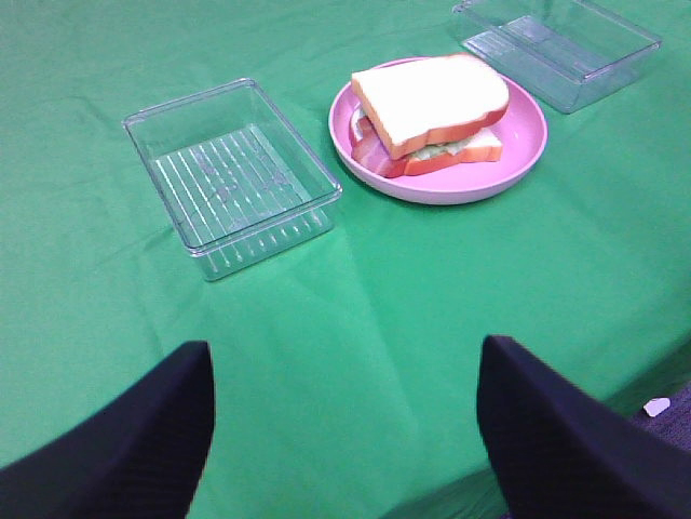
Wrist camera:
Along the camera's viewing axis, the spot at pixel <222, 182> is 51.2 cm out.
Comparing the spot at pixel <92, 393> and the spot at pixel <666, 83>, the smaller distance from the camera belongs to the spot at pixel <92, 393>.
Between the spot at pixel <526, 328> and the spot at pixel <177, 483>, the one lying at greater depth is the spot at pixel <526, 328>.
